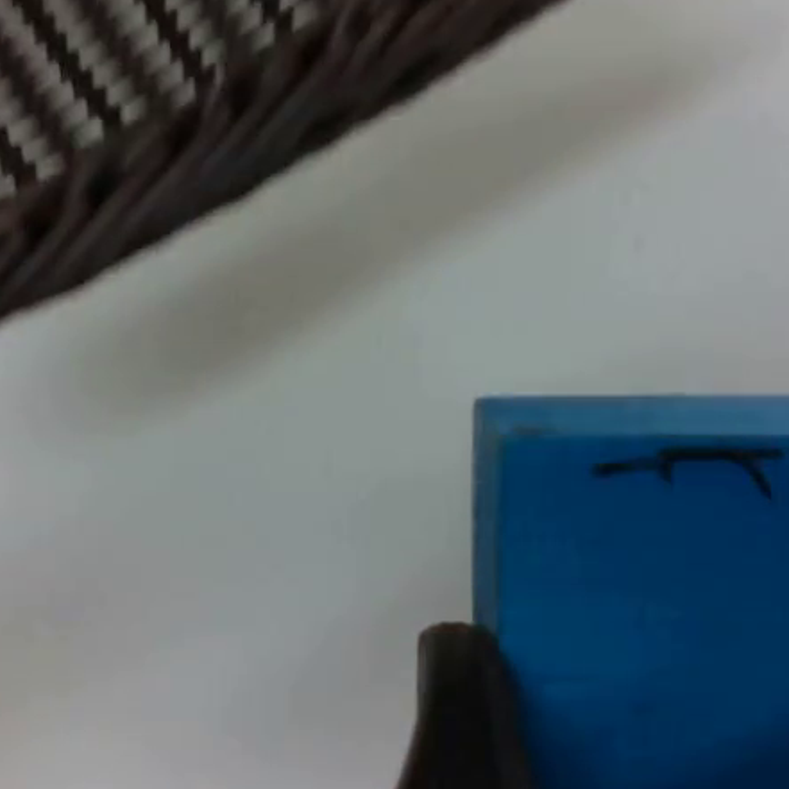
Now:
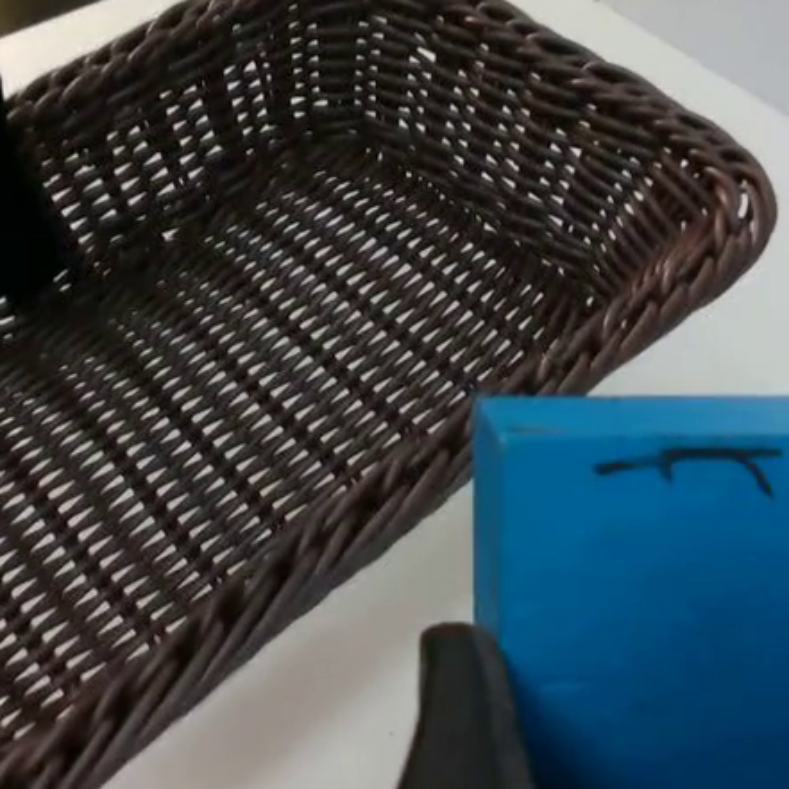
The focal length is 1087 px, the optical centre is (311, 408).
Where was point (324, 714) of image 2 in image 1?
[307, 325]
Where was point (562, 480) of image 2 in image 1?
moved
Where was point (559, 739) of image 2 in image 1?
on the gripper
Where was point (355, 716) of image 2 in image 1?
[338, 330]
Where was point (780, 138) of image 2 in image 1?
out of view
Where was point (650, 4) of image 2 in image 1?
out of view
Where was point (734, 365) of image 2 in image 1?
out of view
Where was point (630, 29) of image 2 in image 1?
out of view
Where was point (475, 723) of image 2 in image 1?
on the gripper
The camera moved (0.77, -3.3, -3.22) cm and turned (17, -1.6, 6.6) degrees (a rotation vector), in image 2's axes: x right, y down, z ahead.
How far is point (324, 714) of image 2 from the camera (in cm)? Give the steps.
Same point in image 1: (307, 325)
Lens distortion: small
With the camera's turn undone = (307, 325) rotated by (-17, 1.6, -6.6) degrees = (347, 650)
Disparity in y = 650 − 714 = -64 px
Pixels from centre = 650 − 408 = 242 px
Depth = (focal length × move down − pixels from centre × move ahead) ÷ disparity = (1087 × (-3.3) − 242 × (-3.22)) ÷ (-64) = (-3587.1 − (-779.24)) ÷ (-64) = -2807.86 ÷ (-64) = 43.9 cm
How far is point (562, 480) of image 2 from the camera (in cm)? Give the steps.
Same point in image 1: it moved, so can't triangulate
Depth ≈ 10.9 cm
